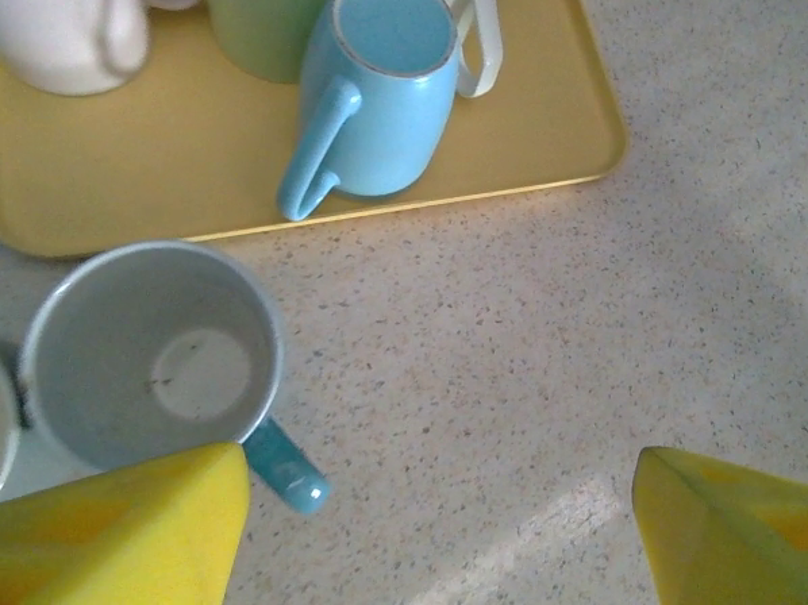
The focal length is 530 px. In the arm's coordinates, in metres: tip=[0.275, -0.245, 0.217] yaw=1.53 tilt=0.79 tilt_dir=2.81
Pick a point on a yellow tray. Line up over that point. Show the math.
Yellow tray: at (179, 153)
Where the gripper would land: (334, 444)
Error right in the picture ≈ -0.096 m
Error up in the picture ≈ 0.156 m
Picture right, in the arm's axes = (cos(yaw), sin(yaw)) = (cos(1.53), sin(1.53)) = (0.041, 0.999)
Picture up, in the arm's axes = (-sin(yaw), cos(yaw)) = (-0.999, 0.041)
Move = error right · picture right + error up · picture up = -0.096 · (0.041, 0.999) + 0.156 · (-0.999, 0.041) = (-0.160, -0.090) m
Target = tip + move = (0.275, -0.245) + (-0.160, -0.090) = (0.115, -0.335) m
Length of the move = √((-0.160)² + (-0.090)²) = 0.184 m
Lined up before the move (within 0.02 m)? 0.184 ≥ 0.02, so no
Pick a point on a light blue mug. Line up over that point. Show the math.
Light blue mug: at (380, 70)
Where the gripper would land: (334, 444)
Error right in the picture ≈ 0.000 m
Error up in the picture ≈ 0.151 m
Picture right, in the arm's axes = (cos(yaw), sin(yaw)) = (cos(1.53), sin(1.53)) = (0.041, 0.999)
Picture up, in the arm's axes = (-sin(yaw), cos(yaw)) = (-0.999, 0.041)
Move = error right · picture right + error up · picture up = 0.000 · (0.041, 0.999) + 0.151 · (-0.999, 0.041) = (-0.151, 0.006) m
Target = tip + move = (0.275, -0.245) + (-0.151, 0.006) = (0.124, -0.239) m
Length of the move = √((-0.151)² + 0.006²) = 0.151 m
Lined up before the move (within 0.02 m)? 0.151 ≥ 0.02, so no
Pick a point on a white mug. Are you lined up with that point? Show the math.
White mug: at (73, 16)
Where the gripper would land: (334, 444)
Error right in the picture ≈ -0.138 m
Error up in the picture ≈ 0.193 m
Picture right, in the arm's axes = (cos(yaw), sin(yaw)) = (cos(1.53), sin(1.53)) = (0.041, 0.999)
Picture up, in the arm's axes = (-sin(yaw), cos(yaw)) = (-0.999, 0.041)
Move = error right · picture right + error up · picture up = -0.138 · (0.041, 0.999) + 0.193 · (-0.999, 0.041) = (-0.198, -0.130) m
Target = tip + move = (0.275, -0.245) + (-0.198, -0.130) = (0.077, -0.375) m
Length of the move = √((-0.198)² + (-0.130)²) = 0.237 m
Lined up (within 0.02 m)? 0.237 ≥ 0.02, so no
